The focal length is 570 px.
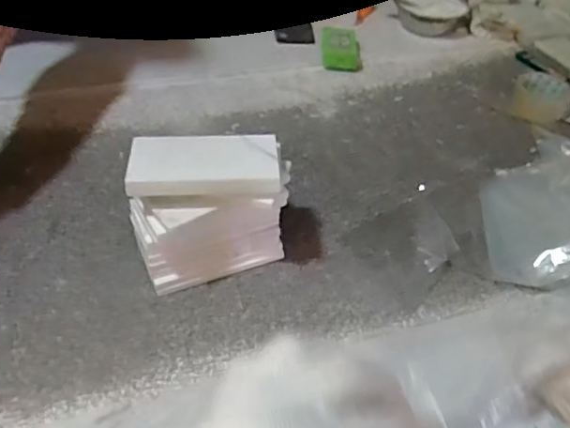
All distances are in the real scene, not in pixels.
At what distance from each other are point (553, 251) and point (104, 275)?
1.700 feet

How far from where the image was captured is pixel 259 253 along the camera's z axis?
0.676 meters

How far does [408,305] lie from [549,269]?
0.565ft

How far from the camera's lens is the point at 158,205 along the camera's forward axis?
23.97 inches

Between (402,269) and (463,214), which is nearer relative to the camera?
(402,269)

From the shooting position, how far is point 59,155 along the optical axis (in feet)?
2.710

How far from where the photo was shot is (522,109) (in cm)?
95.2

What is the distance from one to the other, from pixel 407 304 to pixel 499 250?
0.483 feet

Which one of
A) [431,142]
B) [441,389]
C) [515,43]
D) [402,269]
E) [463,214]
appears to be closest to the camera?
[441,389]

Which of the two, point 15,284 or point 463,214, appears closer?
point 15,284

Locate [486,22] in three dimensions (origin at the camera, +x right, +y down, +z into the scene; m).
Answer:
(0.413, -0.392, 1.145)

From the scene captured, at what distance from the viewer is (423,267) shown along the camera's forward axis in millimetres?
672

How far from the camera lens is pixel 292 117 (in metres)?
0.919

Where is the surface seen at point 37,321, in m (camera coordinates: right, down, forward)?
(-0.257, 0.112, 0.611)

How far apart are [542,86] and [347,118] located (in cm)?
35.6

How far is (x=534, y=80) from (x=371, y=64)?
0.293 metres

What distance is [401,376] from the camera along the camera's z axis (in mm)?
546

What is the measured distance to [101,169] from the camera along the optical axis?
0.803 metres

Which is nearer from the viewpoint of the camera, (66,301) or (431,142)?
(66,301)

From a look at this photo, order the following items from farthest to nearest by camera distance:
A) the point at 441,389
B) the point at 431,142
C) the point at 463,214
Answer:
the point at 431,142
the point at 463,214
the point at 441,389

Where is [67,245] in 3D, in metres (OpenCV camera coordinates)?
(-0.259, 0.037, 0.697)

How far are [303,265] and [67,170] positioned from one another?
36.4 cm

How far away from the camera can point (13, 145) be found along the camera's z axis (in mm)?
836
